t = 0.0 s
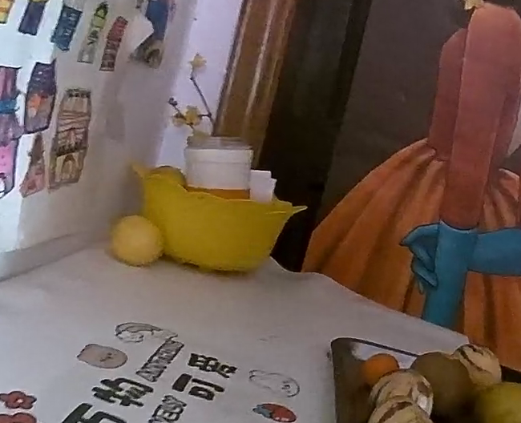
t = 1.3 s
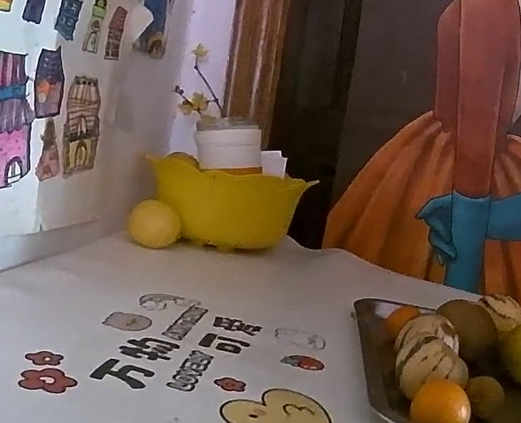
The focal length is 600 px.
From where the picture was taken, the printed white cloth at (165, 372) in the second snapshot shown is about 0.332 meters away.
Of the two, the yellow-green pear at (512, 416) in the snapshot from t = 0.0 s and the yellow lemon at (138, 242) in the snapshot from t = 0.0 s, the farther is the yellow lemon.
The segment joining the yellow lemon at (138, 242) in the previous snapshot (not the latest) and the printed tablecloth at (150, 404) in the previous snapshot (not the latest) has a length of 0.327 meters.
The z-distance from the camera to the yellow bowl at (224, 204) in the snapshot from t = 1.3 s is 0.695 meters.
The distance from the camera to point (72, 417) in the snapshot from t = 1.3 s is 0.255 meters.
